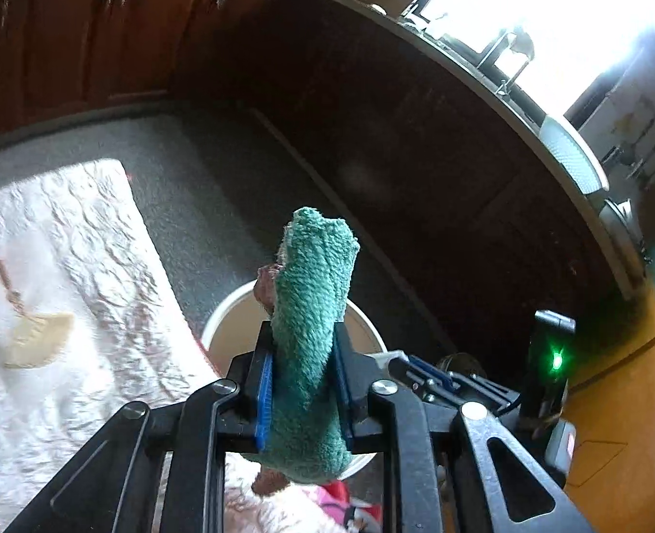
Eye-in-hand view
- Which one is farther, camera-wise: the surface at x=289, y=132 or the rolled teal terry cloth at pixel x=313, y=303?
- the surface at x=289, y=132
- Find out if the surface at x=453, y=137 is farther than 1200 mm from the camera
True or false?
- false
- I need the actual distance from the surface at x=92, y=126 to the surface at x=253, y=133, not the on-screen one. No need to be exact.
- 799 mm
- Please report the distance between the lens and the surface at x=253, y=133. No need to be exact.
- 1365 mm
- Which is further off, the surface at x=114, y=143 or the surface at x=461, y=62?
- the surface at x=461, y=62
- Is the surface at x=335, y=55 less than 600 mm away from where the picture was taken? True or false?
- false
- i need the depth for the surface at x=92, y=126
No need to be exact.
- 865 mm
